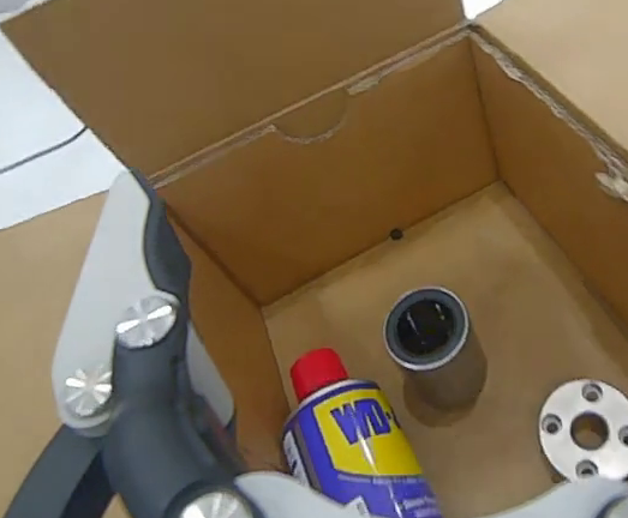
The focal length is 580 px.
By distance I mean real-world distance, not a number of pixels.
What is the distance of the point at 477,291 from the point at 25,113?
1.97m

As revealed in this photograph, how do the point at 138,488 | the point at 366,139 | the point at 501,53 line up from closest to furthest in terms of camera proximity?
the point at 138,488 < the point at 501,53 < the point at 366,139

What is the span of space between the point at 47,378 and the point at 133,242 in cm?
21.2

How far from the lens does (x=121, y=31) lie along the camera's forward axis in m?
0.29

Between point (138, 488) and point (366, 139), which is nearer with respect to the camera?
point (138, 488)

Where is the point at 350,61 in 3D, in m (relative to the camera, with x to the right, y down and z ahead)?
(0.018, -0.117, 0.339)

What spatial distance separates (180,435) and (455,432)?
314 millimetres

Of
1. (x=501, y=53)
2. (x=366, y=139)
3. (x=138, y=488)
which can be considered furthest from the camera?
(x=366, y=139)

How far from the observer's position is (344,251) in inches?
18.01

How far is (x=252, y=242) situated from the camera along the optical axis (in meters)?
0.42

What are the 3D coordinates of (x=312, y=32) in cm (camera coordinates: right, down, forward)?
(-0.4, -12.6, 31.9)

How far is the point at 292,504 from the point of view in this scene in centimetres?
6.8

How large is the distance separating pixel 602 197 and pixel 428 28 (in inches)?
5.88

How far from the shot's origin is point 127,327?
0.09 metres

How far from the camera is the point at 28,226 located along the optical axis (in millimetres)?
363

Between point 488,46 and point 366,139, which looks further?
point 366,139

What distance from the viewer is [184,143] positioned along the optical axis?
0.35 metres

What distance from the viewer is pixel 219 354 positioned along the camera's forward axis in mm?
344

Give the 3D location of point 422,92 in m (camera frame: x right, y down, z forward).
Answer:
(0.068, -0.107, 0.366)

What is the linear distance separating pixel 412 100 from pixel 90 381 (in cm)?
31.4

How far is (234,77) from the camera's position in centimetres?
32.8

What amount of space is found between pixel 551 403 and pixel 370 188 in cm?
18.8
